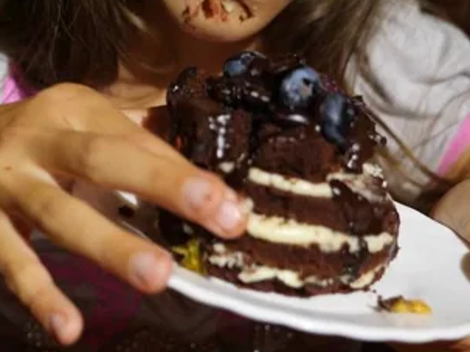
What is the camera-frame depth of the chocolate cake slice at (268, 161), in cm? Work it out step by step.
Opposite edges: (156, 221), (399, 221)
True size across the line of sight ≈ 8.3 cm
Size in pixels = 399 - 156 = 243 px
Focal length ≈ 1050 px
Distance = focal length × true size / size in pixels = 1050 × 8.3 / 243 = 35.9 cm
